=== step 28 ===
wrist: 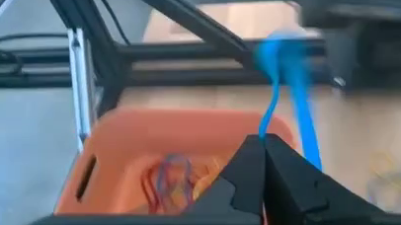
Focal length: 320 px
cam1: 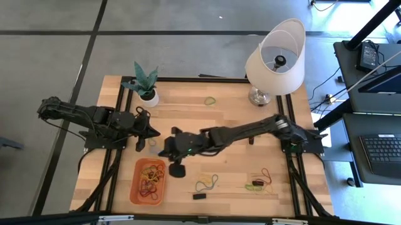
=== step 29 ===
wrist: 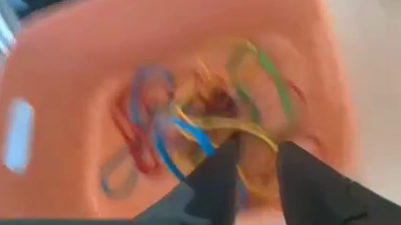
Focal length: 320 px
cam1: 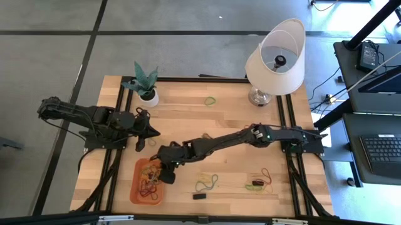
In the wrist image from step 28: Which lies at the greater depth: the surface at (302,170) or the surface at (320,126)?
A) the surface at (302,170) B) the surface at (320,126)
B
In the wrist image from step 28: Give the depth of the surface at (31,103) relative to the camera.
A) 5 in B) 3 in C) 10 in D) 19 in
D
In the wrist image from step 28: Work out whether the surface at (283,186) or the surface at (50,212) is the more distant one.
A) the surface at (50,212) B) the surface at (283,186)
A
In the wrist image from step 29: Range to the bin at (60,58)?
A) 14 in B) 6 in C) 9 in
C
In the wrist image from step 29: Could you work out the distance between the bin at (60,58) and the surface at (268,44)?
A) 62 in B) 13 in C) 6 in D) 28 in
C
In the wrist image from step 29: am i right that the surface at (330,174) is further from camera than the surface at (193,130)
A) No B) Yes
A
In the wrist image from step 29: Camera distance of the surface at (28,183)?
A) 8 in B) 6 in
A
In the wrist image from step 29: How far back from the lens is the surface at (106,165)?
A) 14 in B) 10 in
B
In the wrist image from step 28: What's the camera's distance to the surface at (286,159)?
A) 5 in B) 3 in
B
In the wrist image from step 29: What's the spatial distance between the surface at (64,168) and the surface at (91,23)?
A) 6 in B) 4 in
B
